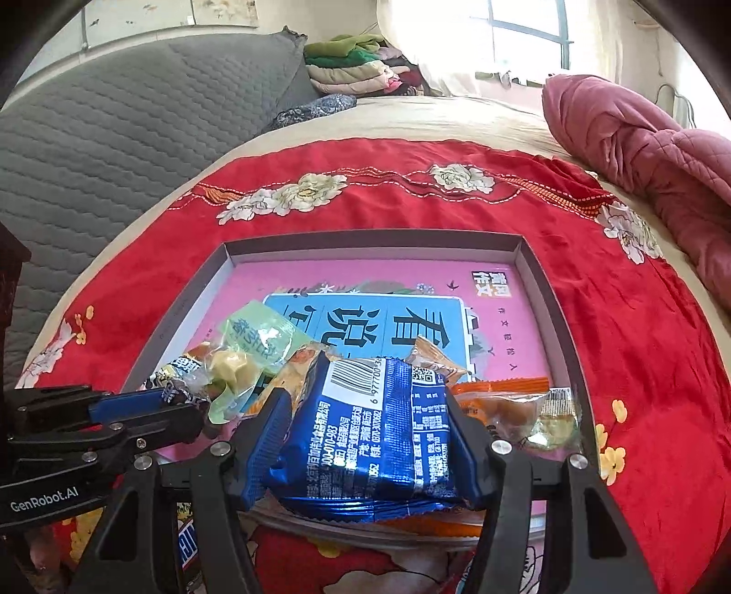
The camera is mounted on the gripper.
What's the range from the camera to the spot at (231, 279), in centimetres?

26.4

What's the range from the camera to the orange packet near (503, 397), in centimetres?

11.2

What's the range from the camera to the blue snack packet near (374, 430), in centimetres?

8.3

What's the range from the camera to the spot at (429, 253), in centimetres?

24.1

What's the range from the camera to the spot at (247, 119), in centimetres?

82.1

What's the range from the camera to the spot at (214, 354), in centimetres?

16.4

